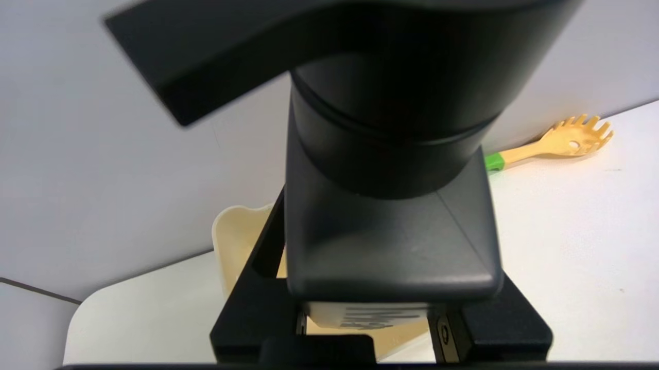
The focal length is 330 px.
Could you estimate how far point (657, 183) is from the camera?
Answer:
Maybe 28.8 centimetres.
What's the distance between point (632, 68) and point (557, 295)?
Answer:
About 20.8 centimetres apart.
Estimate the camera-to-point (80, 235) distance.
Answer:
Around 24.4 centimetres.
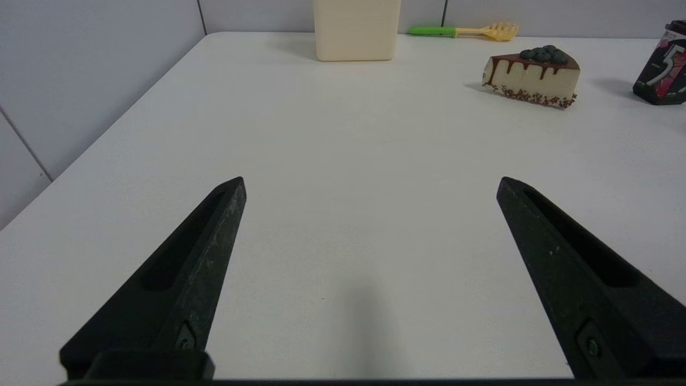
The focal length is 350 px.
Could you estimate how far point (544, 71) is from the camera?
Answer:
Maybe 36.5 centimetres.
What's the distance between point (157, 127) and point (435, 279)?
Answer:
About 30.0 centimetres apart.
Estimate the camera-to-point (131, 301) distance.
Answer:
Around 7.1 centimetres.
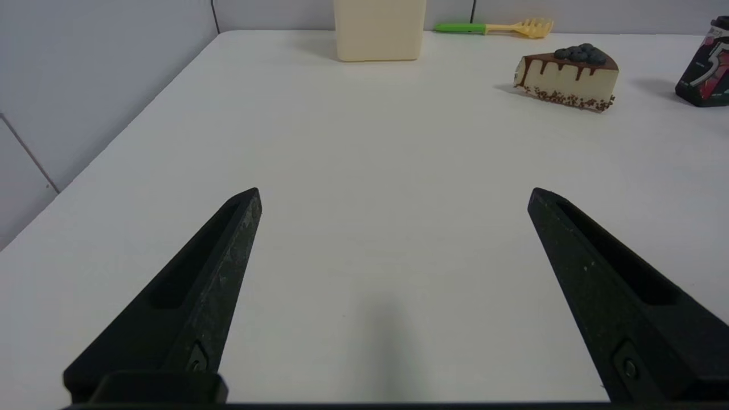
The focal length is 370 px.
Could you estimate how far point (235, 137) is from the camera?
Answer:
Maybe 34.1 centimetres.
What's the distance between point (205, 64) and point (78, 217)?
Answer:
About 28.9 centimetres apart.
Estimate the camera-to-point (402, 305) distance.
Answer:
Around 20.7 centimetres.
